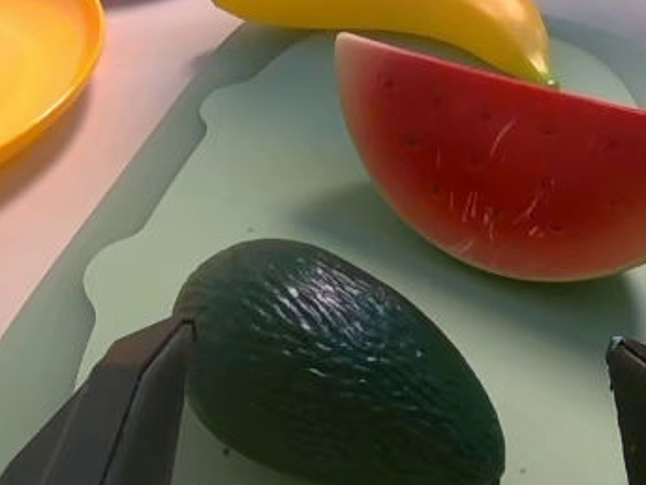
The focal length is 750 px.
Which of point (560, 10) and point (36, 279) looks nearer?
point (36, 279)

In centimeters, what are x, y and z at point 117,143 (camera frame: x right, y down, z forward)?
(-8.4, -4.0, 31.0)

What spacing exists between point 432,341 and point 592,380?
73mm

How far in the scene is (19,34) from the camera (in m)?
0.35

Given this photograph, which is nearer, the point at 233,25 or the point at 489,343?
the point at 489,343

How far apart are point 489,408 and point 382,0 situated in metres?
0.22

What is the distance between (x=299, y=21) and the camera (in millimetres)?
351

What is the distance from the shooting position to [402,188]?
0.777ft

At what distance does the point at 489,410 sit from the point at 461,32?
8.10 inches

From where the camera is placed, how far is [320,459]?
0.16 metres

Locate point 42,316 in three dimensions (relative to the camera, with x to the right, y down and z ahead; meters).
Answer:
(-0.092, 0.025, 0.245)

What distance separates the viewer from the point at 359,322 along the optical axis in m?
0.16

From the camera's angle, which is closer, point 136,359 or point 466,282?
point 136,359

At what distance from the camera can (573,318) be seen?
234 mm

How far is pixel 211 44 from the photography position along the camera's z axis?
360 millimetres

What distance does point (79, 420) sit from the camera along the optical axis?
9.1 cm

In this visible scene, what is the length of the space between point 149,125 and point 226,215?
2.76 inches

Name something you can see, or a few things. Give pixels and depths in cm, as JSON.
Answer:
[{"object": "textured avocado", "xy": [337, 367], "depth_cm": 15.8}]
